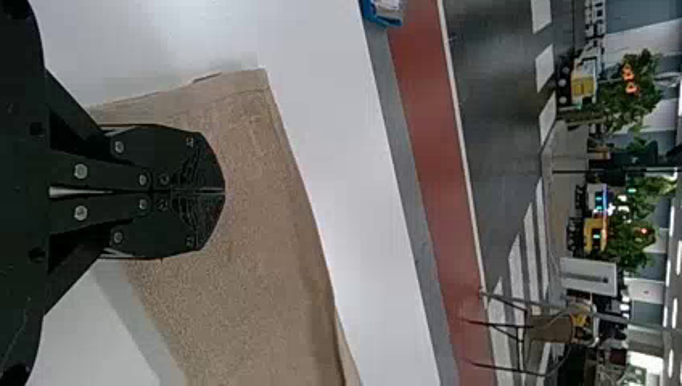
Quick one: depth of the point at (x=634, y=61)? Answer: 7.97 metres
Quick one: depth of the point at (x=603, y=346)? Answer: 6.66 metres
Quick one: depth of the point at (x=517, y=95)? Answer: 4.68 metres
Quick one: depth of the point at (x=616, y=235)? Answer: 8.86 metres
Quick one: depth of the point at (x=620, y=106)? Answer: 7.10 metres
